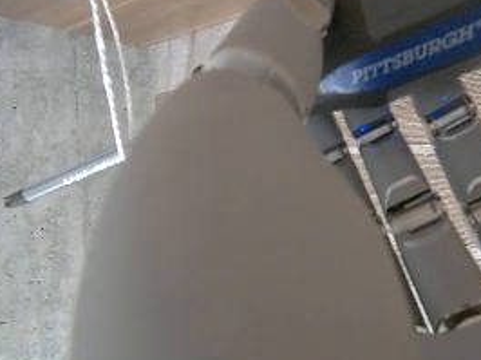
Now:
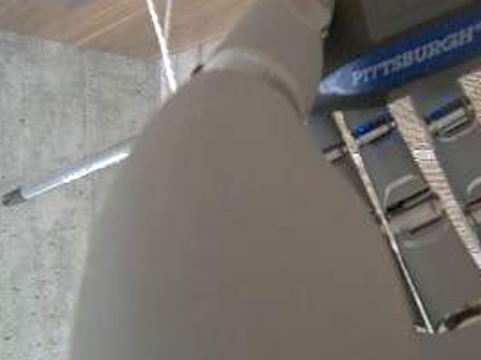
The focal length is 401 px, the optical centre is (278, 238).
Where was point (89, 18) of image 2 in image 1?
[81, 5]
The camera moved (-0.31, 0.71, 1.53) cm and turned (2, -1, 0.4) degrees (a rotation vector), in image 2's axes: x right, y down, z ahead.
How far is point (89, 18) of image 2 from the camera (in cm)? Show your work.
Same point in image 1: (81, 5)
Lens distortion: small, but non-square pixels can throw off triangulation
Estimated depth ≈ 66.9 cm
